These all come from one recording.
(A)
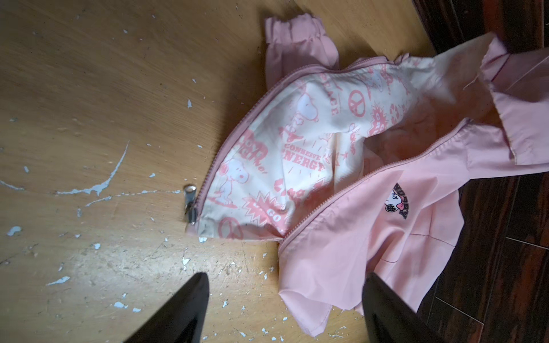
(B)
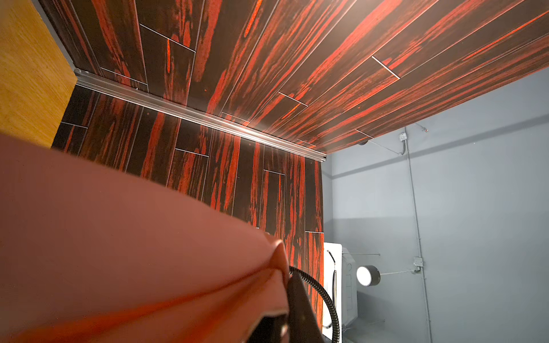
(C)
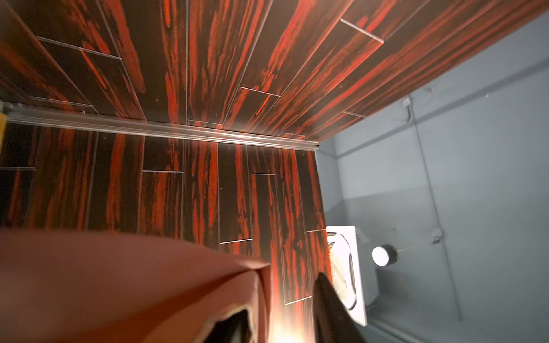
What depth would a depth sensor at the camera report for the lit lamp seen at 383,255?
about 1.796 m
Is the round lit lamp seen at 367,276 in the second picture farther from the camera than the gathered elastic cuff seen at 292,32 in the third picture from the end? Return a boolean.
true
